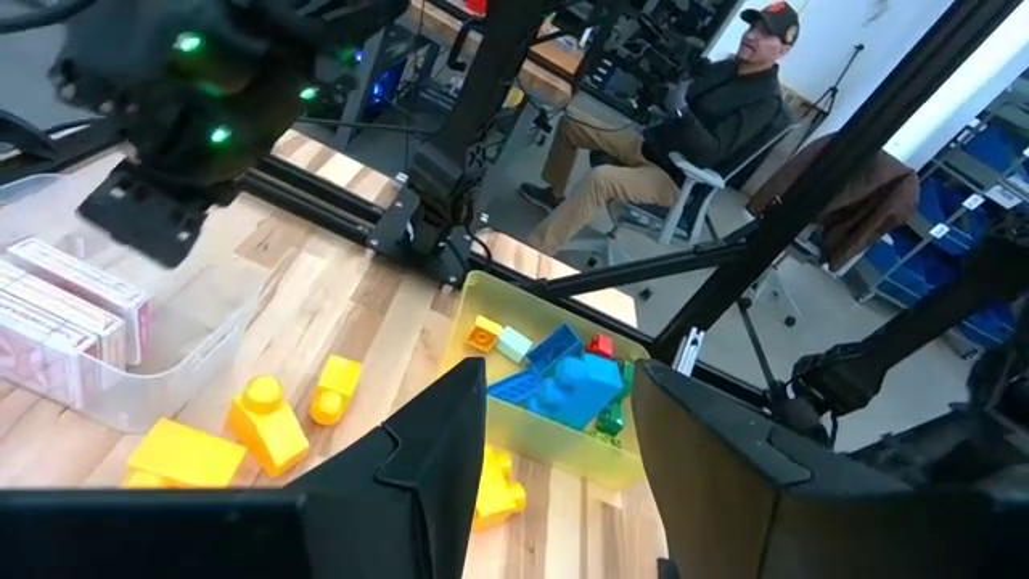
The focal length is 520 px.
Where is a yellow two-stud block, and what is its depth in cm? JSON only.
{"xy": [341, 370], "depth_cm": 47.4}
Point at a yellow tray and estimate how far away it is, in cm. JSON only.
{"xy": [523, 433], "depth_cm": 51.6}
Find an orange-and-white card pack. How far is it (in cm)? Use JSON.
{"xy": [76, 275], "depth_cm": 37.6}
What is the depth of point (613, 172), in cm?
220.8
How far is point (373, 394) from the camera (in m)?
0.511
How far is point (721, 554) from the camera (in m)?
0.071
